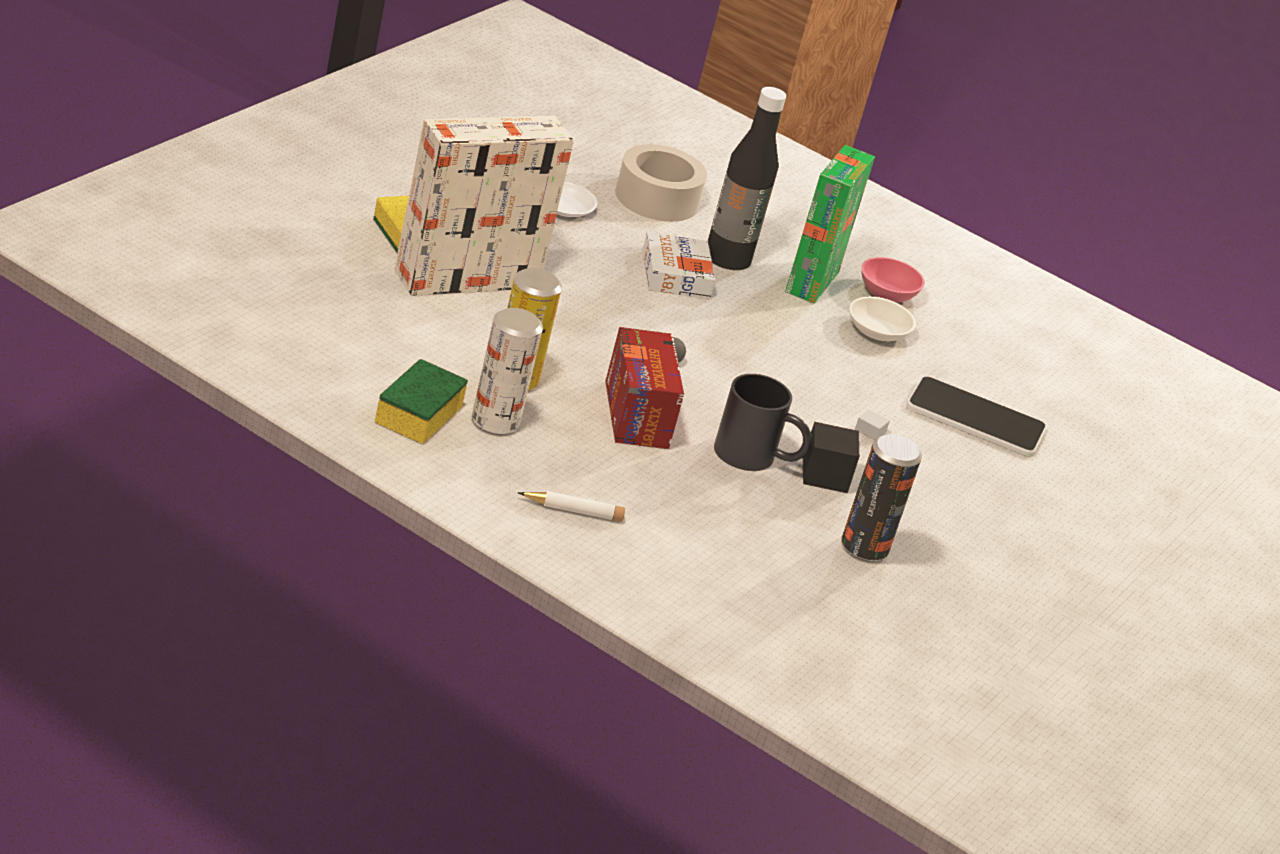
<question>I'd like to know the distance between the spot at [809, 293] and the bowl at [881, 318].
A. 5 cm
B. 9 cm</question>
<answer>B</answer>
<question>i need the depth for the box at [644, 388]
A. 160 cm
B. 279 cm</question>
<answer>B</answer>
<question>Estimate the distance that separates the block at [872, 424] and the box at [644, 388].
A. 8 cm
B. 15 cm
C. 4 cm
D. 30 cm</question>
<answer>D</answer>
<question>Depth estimate for the bowl at [881, 318], please.
A. 472 cm
B. 706 cm
C. 316 cm
D. 211 cm</question>
<answer>C</answer>
<question>I wonder if the spot at [693, 167] is further away from the camera than the spot at [451, 378].
A. Yes
B. No</question>
<answer>A</answer>
<question>What's the camera's distance to the spot at [529, 293]?
A. 279 cm
B. 164 cm
C. 473 cm</question>
<answer>A</answer>
<question>What's the distance to the block at [872, 424] from the camera position?
A. 79 cm
B. 41 cm
C. 294 cm
D. 153 cm</question>
<answer>C</answer>
